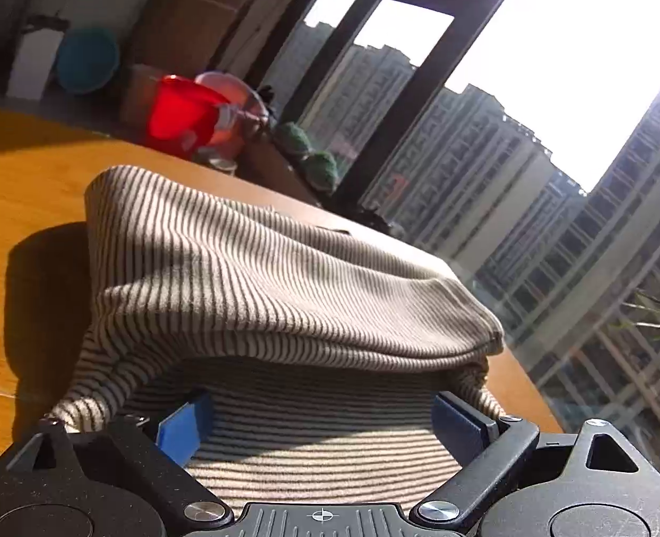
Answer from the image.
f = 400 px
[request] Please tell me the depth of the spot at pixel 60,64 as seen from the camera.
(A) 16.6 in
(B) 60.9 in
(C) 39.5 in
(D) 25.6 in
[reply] B
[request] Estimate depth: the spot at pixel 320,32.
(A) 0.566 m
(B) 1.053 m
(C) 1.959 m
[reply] C
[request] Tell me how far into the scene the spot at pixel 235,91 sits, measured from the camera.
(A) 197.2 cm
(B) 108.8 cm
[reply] A
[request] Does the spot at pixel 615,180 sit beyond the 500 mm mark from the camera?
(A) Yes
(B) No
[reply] A
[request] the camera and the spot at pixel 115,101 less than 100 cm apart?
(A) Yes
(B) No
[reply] B
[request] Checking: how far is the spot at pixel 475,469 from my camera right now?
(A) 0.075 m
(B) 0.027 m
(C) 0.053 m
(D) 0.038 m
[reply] A
